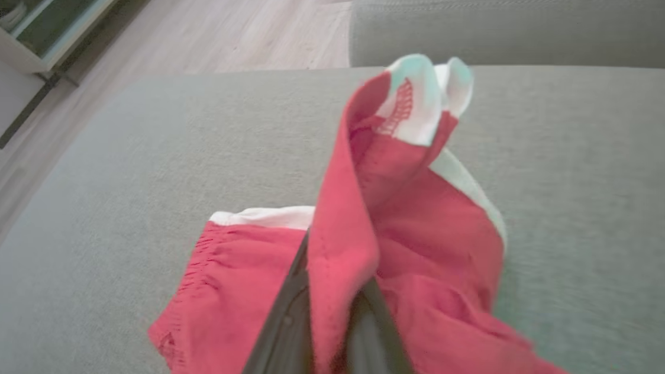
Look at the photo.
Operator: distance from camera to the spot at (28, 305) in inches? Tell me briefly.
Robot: Maybe 11.0 in.
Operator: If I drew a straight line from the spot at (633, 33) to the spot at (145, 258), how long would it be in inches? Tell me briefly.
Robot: Somewhere around 20.9 in.
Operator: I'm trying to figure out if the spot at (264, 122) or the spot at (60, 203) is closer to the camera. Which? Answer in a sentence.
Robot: I'd say the spot at (264, 122).
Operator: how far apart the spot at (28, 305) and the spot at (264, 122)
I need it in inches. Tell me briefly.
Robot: Somewhere around 12.5 in.
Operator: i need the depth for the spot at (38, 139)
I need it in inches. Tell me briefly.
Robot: Roughly 56.5 in from the viewpoint.
